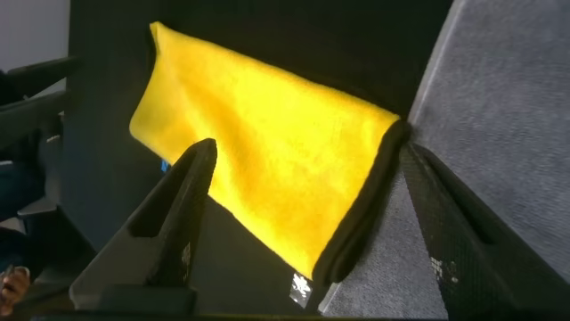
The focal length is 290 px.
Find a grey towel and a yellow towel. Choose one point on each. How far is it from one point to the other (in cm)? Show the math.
Grey towel: at (508, 116), depth ≈ 15.7 cm
Yellow towel: at (266, 152), depth ≈ 24.6 cm
Gap across the image ≈ 13.8 cm
Depth gap = 24.6 - 15.7 = 8.9 cm
Total distance = √(gap across the image² + depth gap²) = √(13.8² + 8.9²) = 16.4 cm
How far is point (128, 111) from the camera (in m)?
0.41
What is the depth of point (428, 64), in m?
0.18
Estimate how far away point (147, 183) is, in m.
0.39
